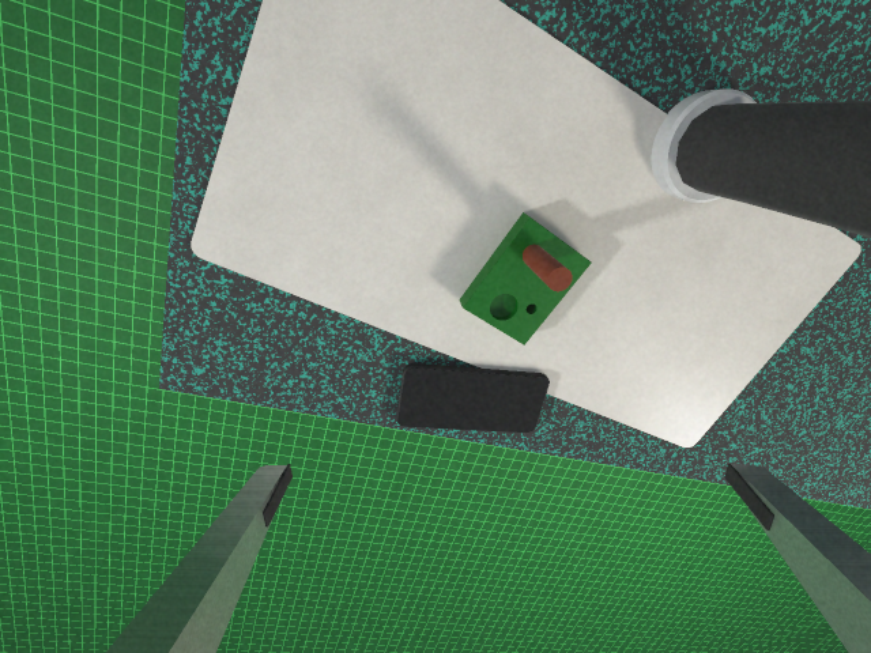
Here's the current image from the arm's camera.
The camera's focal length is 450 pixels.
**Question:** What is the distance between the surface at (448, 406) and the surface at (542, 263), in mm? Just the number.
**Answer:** 192

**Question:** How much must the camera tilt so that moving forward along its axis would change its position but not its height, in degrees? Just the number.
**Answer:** 64

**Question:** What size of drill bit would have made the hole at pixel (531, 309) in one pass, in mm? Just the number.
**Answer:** 10

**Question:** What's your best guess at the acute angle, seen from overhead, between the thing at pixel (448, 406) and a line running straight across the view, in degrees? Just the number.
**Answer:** 9

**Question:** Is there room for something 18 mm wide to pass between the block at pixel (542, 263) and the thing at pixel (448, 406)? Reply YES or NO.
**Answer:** YES.

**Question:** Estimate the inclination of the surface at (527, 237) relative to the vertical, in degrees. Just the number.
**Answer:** 87

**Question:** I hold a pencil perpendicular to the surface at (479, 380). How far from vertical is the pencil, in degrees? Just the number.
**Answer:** 1

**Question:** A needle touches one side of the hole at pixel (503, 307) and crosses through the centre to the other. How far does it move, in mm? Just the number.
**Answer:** 27

